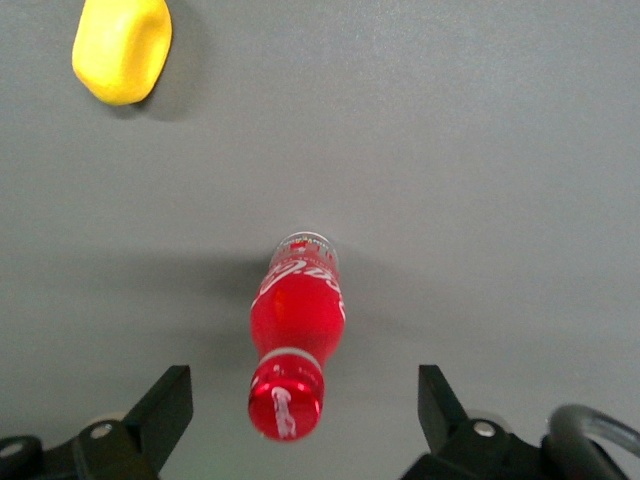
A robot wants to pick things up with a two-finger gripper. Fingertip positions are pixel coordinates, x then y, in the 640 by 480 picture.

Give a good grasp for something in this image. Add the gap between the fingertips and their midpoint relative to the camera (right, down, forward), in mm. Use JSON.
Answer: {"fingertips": [[235, 294], [355, 412]], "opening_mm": 74, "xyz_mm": [-11, 48, 159]}

